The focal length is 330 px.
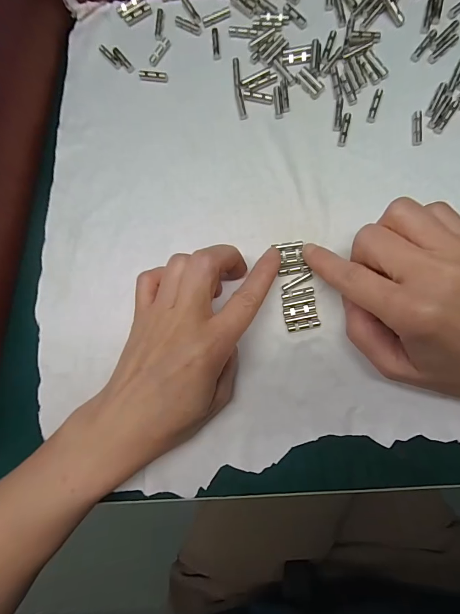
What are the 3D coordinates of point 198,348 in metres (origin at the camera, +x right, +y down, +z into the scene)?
(-0.016, 0.022, 0.171)

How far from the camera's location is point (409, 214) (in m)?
0.160

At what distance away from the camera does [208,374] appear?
0.172 meters

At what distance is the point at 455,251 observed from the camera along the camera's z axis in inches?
5.98

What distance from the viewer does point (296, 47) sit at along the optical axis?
0.720ft

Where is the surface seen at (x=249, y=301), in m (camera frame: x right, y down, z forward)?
(0.011, -0.003, 0.182)

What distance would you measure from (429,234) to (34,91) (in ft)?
0.890

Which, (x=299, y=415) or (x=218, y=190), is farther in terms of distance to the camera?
(x=218, y=190)

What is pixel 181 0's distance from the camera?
0.235m

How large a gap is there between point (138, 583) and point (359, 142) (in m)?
0.523

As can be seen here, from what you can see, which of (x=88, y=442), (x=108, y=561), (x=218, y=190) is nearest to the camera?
(x=88, y=442)

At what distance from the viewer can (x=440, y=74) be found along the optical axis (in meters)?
0.206

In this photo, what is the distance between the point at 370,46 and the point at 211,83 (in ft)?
0.346

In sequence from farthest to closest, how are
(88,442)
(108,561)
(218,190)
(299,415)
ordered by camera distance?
(108,561) → (218,190) → (299,415) → (88,442)

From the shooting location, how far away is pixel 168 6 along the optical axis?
236mm

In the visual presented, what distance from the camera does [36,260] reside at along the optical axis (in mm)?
234

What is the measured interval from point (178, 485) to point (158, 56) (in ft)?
0.956

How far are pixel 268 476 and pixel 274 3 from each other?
0.310 meters

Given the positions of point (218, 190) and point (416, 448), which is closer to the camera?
point (416, 448)

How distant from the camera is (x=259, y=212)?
8.55 inches

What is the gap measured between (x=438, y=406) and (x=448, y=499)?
1.067ft

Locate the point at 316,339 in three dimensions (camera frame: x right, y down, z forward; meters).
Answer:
(0.054, 0.020, 0.202)
